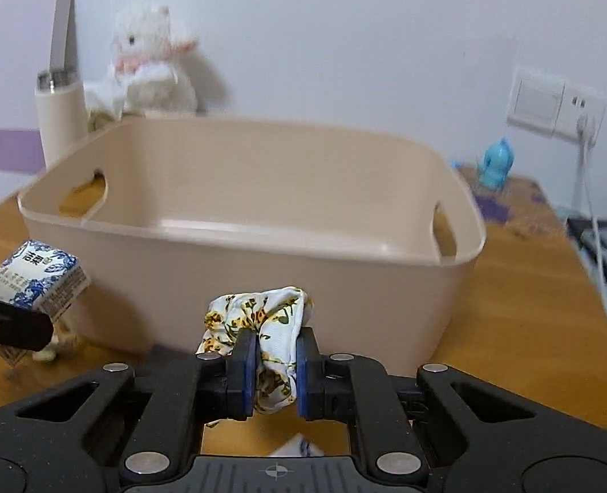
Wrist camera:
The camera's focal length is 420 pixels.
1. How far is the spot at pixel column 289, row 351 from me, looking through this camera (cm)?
It's roughly 13.2 centimetres from the lens.
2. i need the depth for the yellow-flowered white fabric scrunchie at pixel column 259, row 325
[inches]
Around 5.5 inches.
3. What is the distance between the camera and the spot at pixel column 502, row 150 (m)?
Estimated at 0.564 metres.
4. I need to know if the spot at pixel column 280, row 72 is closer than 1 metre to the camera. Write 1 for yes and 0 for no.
1
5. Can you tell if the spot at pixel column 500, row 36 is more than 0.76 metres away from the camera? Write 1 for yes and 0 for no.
0
